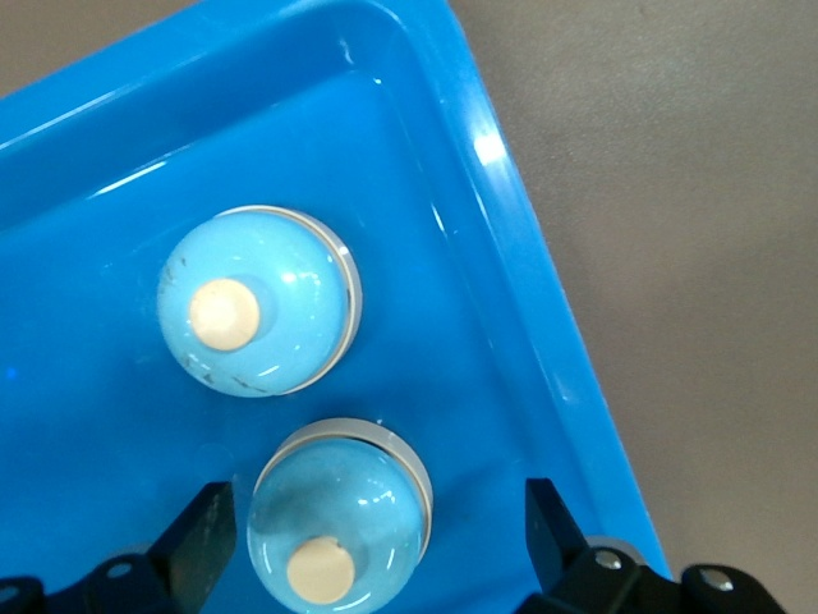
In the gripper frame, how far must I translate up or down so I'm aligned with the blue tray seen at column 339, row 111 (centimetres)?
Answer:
up by 12.6 centimetres
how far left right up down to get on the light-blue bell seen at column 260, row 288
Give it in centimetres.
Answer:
left by 3.2 centimetres, up by 6.8 centimetres
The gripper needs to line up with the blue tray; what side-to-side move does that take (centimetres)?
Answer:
left by 1.4 centimetres
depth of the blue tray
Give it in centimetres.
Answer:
roughly 16.8 centimetres
